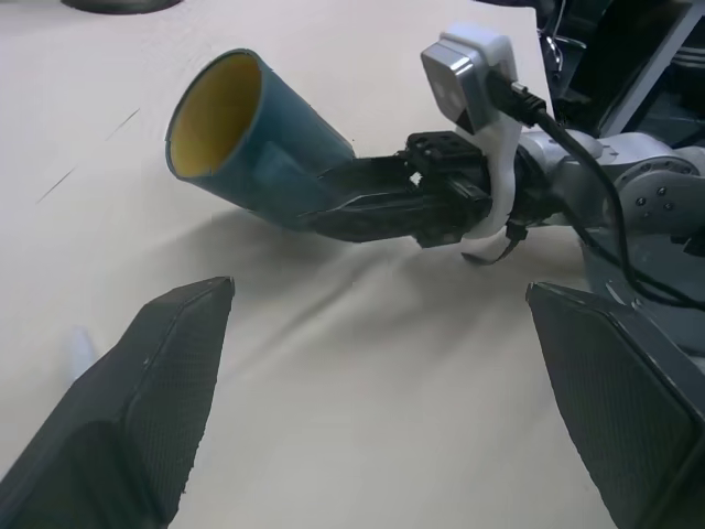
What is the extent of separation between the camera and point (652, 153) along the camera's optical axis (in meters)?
0.247

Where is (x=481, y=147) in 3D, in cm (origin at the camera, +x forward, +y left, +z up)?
(23.1, -6.9, 6.4)

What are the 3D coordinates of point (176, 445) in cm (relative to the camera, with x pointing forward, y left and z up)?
(7.0, 2.9, -2.9)

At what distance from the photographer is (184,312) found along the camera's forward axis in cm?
7.4

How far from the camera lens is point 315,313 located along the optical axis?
0.252 metres

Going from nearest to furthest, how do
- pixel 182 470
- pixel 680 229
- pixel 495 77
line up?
1. pixel 182 470
2. pixel 495 77
3. pixel 680 229

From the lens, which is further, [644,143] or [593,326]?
[644,143]

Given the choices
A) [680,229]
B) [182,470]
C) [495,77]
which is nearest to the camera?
[182,470]

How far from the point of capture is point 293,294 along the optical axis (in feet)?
0.854

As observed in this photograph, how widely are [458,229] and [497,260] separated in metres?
0.052

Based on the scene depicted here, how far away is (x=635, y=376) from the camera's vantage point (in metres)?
0.066

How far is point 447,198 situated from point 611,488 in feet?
0.608

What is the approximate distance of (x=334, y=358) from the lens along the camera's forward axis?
235 mm

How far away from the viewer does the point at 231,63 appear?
0.821 ft

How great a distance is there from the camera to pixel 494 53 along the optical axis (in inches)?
7.45

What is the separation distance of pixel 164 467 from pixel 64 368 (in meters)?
0.192

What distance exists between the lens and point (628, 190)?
246 mm

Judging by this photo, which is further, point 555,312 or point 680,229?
point 680,229

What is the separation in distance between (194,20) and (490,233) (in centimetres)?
51.2

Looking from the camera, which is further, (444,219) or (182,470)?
(444,219)

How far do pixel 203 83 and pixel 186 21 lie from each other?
1.240 ft

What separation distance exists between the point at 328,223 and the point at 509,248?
0.423ft

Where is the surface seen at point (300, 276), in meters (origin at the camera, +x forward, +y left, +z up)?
(0.270, 0.032, -0.006)
